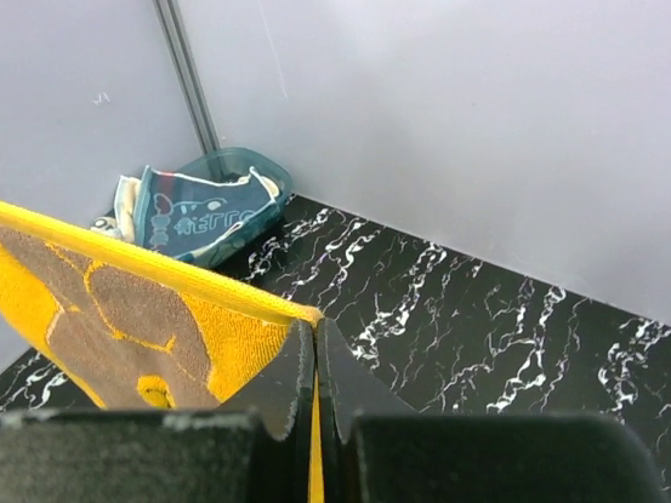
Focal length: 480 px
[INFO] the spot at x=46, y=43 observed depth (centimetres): 70.5
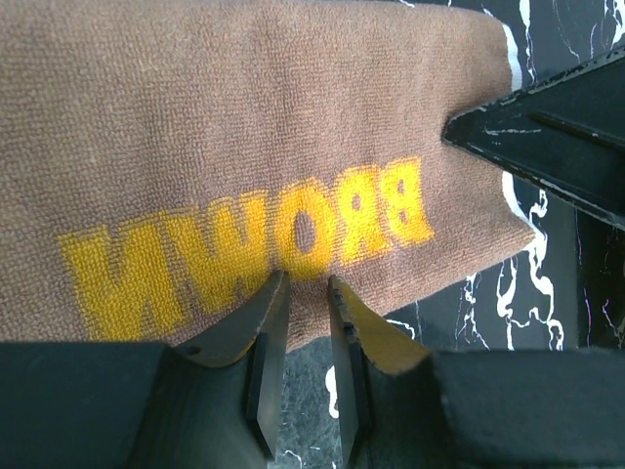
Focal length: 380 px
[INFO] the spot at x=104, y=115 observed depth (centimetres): 10.6
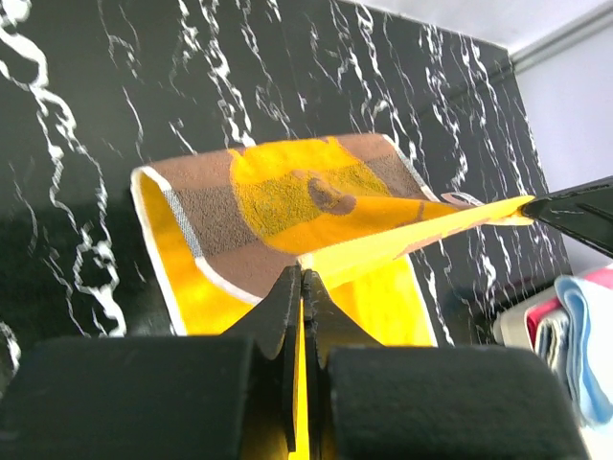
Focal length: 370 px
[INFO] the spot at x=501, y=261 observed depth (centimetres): 51.8
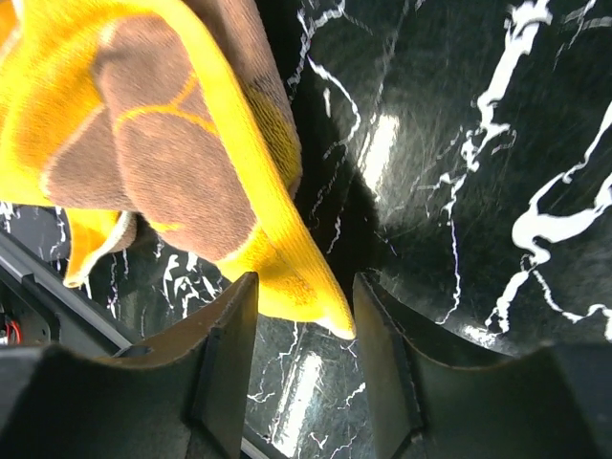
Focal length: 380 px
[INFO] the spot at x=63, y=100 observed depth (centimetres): 15.7
